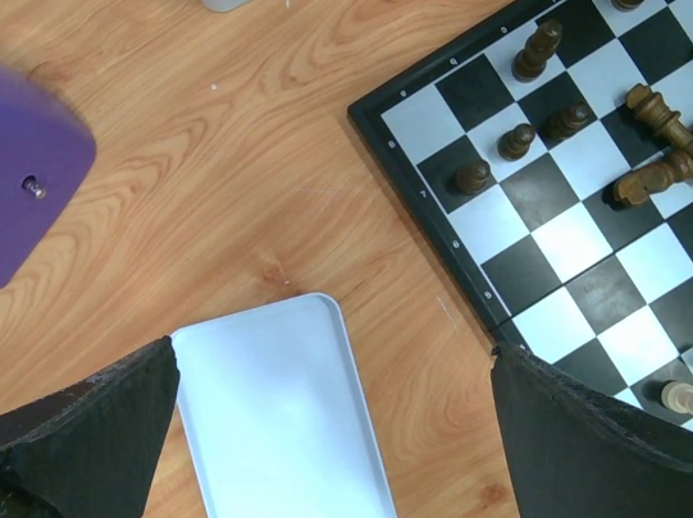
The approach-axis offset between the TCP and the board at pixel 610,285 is 0.104 m.
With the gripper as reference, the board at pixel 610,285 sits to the right.
